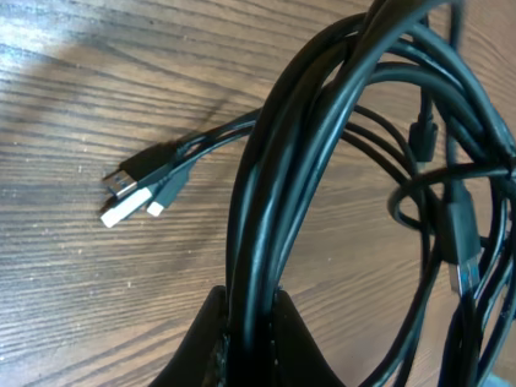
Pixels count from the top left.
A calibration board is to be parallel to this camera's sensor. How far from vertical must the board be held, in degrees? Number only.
45
